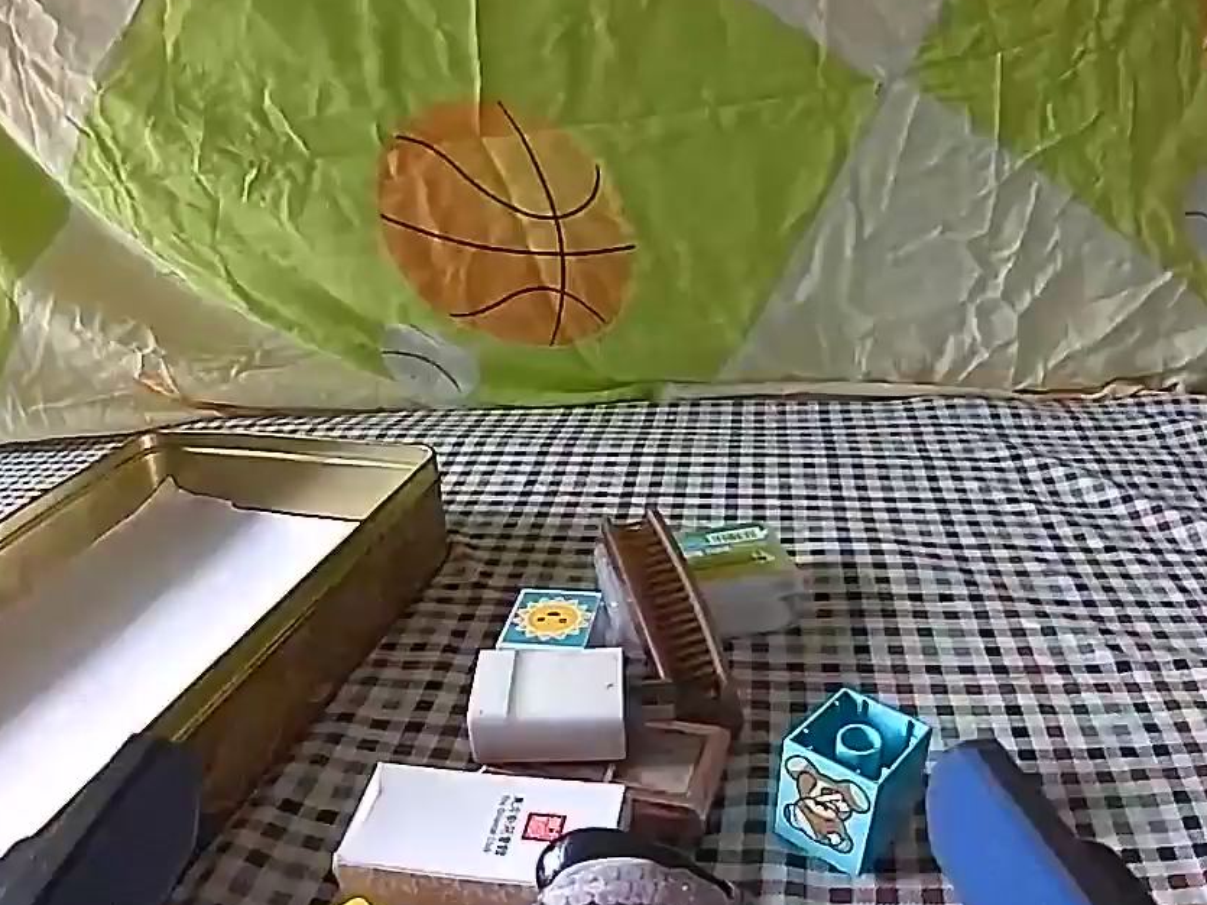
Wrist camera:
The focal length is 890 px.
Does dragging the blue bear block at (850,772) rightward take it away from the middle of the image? yes
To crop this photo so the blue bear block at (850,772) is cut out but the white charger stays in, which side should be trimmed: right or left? right
